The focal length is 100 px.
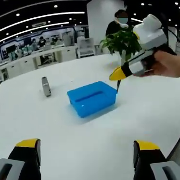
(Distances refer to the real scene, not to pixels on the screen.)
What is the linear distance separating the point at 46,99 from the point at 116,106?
321 mm

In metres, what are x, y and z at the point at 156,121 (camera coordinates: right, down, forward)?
(0.233, 0.107, 0.287)

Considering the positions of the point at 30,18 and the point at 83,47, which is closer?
the point at 83,47

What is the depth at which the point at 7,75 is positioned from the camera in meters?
2.067

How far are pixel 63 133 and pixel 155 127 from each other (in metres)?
0.297

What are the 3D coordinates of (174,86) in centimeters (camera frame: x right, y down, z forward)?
(52.5, -2.5, 47.0)

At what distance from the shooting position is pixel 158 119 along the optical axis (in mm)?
293

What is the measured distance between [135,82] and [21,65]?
8.666 ft

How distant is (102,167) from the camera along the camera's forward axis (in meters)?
0.188

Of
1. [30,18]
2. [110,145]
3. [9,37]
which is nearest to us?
[110,145]

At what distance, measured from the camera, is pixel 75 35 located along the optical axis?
457.5cm

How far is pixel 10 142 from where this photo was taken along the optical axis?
23.4 cm

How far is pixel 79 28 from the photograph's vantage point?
4.578 m

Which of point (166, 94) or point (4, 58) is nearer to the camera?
point (166, 94)

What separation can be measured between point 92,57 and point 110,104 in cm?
91.9

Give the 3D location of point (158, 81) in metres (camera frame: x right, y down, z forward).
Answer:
(0.429, -0.054, 0.535)

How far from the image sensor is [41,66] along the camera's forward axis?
4.165 m

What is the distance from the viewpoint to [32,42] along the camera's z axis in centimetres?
421.9

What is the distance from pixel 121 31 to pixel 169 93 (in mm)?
563

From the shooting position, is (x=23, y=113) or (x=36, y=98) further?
(x=36, y=98)

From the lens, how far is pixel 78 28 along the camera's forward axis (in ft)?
14.962

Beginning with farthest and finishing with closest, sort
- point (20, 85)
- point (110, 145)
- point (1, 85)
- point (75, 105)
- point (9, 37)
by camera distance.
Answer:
1. point (9, 37)
2. point (1, 85)
3. point (20, 85)
4. point (75, 105)
5. point (110, 145)

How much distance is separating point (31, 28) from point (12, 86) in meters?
5.072
